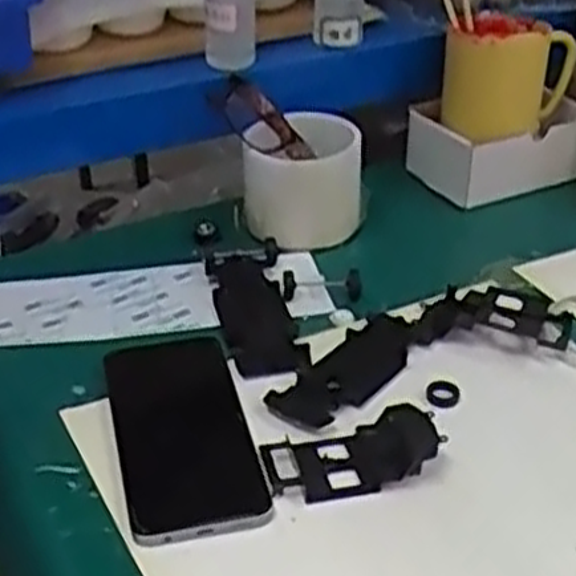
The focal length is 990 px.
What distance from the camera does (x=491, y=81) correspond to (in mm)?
769

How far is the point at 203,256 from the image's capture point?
710 mm

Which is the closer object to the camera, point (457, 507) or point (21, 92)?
point (457, 507)

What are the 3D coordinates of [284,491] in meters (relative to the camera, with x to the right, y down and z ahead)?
(-0.002, 0.108, 0.515)

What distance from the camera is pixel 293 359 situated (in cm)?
61.4

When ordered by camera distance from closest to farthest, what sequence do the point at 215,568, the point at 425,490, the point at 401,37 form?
the point at 215,568 < the point at 425,490 < the point at 401,37

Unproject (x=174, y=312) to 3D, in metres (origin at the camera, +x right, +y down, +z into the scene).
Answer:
(-0.077, 0.017, 0.667)

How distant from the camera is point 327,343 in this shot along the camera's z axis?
2.063 ft

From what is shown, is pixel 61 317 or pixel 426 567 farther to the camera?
pixel 61 317

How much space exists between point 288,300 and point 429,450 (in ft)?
0.600

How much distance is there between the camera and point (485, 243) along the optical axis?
2.520 feet

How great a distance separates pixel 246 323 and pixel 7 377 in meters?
0.155

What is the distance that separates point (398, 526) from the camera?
0.500 meters

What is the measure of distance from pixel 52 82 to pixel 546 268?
376 mm

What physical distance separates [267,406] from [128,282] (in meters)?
0.168

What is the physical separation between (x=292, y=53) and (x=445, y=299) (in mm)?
235

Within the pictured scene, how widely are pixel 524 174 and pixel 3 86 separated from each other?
0.401 m

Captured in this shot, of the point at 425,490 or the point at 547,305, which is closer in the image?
the point at 425,490

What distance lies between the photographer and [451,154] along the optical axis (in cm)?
78.5

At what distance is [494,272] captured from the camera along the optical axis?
0.711 metres

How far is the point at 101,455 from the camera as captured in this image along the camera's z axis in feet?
1.770

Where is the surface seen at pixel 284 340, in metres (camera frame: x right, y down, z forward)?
(-0.002, 0.034, 0.630)

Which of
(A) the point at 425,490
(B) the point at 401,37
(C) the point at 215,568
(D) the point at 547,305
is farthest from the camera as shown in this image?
(B) the point at 401,37
